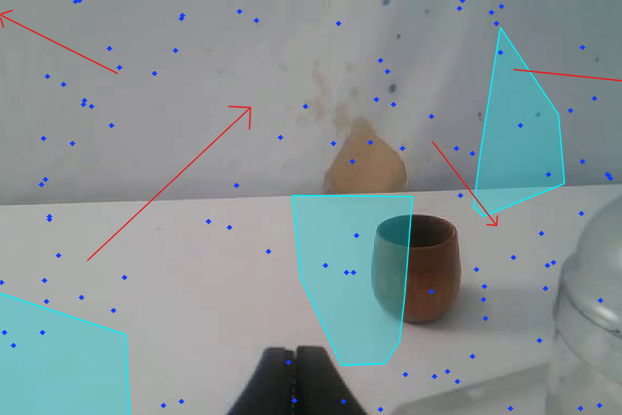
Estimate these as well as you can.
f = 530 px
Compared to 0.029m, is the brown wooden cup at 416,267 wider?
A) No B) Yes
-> B
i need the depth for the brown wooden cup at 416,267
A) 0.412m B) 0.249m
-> A
